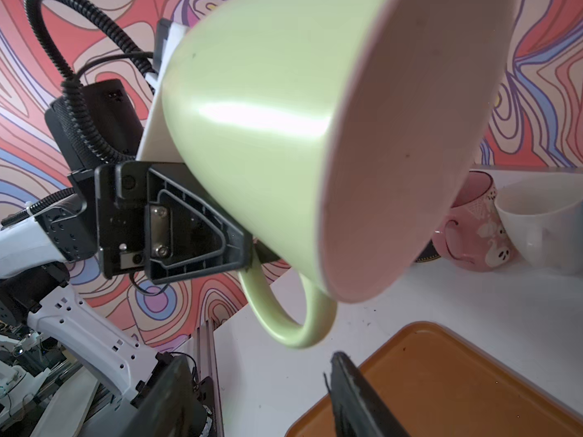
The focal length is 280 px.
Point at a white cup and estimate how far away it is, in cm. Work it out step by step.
Pixel: (543, 220)
Opposite edges: (539, 266), (551, 177)
Size in pixels = √((551 - 539)² + (266 - 177)²) = 90 px
True size ≈ 10.6 cm
Depth = focal length × true size / size in pixels = 280 × 10.6 / 90 = 33.0 cm
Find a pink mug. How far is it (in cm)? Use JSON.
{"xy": [475, 228], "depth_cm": 38.1}
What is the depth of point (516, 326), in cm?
33.5
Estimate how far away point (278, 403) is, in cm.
44.4
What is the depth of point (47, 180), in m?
0.65
